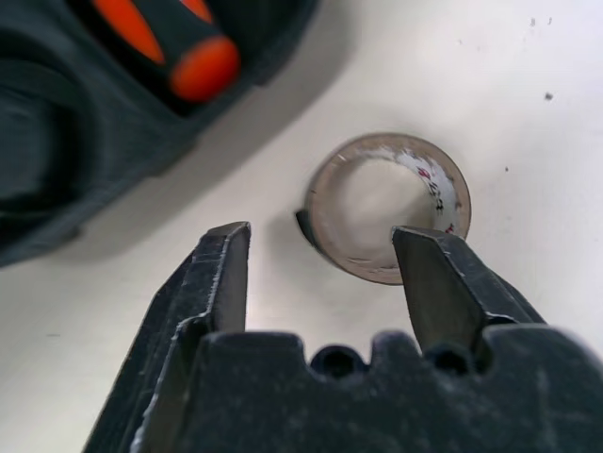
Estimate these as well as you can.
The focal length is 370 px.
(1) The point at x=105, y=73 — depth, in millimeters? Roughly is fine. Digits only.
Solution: 109
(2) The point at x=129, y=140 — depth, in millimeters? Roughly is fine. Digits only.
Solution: 114
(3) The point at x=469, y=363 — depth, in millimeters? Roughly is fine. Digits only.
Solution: 59
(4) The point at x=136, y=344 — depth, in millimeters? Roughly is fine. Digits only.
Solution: 60
